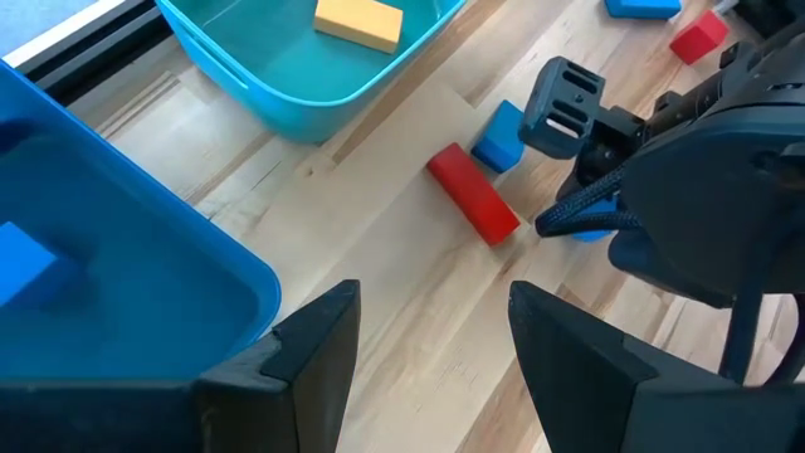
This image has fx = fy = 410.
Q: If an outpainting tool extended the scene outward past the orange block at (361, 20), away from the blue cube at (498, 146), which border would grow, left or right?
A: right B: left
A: B
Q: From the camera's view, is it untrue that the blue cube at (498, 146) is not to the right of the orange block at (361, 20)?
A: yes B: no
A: A
